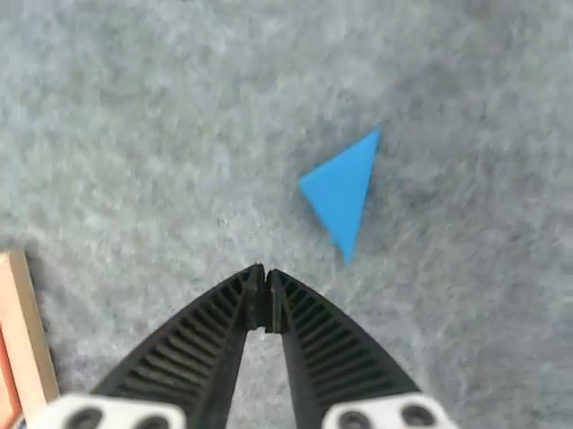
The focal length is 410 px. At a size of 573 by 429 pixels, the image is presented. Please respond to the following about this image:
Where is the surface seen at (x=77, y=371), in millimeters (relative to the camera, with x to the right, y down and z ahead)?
(-81, 64, 162)

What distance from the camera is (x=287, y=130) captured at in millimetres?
152

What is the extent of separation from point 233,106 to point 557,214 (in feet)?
0.421

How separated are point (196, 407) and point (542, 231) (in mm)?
142

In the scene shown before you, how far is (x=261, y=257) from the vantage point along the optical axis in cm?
15.7

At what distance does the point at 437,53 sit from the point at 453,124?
0.027 metres

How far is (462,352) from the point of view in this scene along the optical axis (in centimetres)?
15.9

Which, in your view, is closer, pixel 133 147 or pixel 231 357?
pixel 231 357

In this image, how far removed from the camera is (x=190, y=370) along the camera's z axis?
0.280 ft

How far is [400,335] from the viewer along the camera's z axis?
0.159 meters

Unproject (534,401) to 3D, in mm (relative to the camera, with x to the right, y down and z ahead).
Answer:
(101, 76, 161)

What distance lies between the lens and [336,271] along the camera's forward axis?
0.157 metres

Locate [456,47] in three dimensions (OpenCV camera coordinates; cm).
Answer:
(6.3, -5.9, 14.8)

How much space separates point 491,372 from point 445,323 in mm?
27

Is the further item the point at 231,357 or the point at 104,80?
the point at 104,80

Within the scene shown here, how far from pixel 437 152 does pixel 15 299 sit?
165 millimetres

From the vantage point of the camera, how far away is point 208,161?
153 millimetres

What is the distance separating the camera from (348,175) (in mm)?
149

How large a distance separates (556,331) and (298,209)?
0.365 ft

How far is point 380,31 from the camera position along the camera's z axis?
14.8cm
